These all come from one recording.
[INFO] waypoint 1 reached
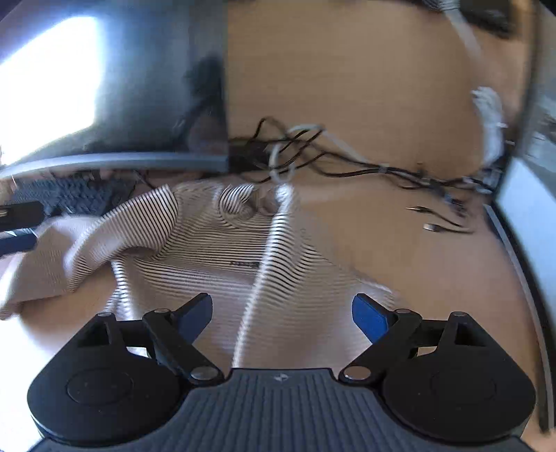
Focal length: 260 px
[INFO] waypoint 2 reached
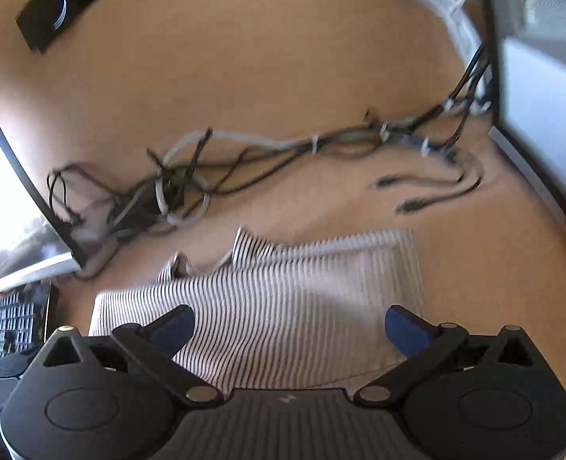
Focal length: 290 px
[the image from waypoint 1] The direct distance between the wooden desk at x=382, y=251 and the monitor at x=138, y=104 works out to thirty centimetres.
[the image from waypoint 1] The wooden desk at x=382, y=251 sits twenty-seven centimetres from the camera.
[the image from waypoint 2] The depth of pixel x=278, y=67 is twenty-seven centimetres.
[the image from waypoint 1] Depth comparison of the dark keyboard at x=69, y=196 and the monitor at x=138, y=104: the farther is the dark keyboard.
